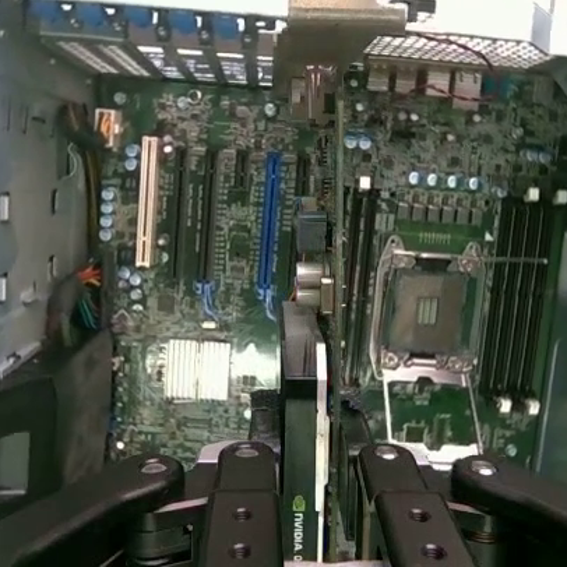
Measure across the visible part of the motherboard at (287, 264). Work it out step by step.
Physical size: about 30.9 cm
Edges: (106, 264), (553, 264)
Apparent size = 553 - 106 = 447 px
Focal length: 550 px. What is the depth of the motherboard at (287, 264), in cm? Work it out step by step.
Distance = focal length * physical size / apparent size = 550 * 30.9 / 447 = 38.0 cm
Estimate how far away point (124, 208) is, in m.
0.371
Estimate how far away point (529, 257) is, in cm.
38.2
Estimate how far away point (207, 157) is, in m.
0.364
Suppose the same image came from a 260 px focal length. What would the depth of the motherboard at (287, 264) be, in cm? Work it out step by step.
Distance = focal length * physical size / apparent size = 260 * 30.9 / 447 = 18.0 cm
